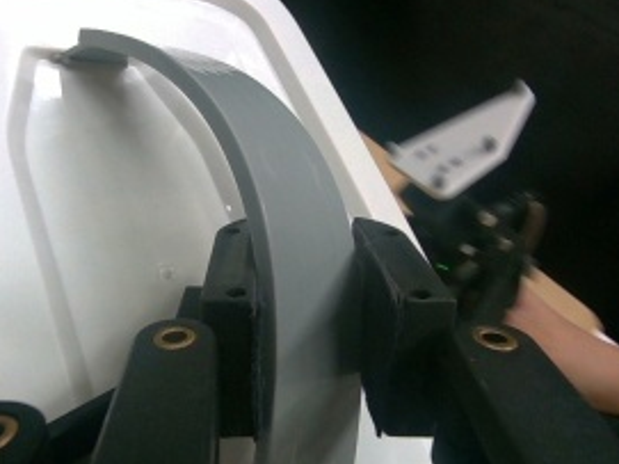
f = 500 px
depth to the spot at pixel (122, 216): 16.4 centimetres.
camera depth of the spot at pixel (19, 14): 19.2 centimetres.
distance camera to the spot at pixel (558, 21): 104.4 centimetres.
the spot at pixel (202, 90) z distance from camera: 10.2 centimetres.
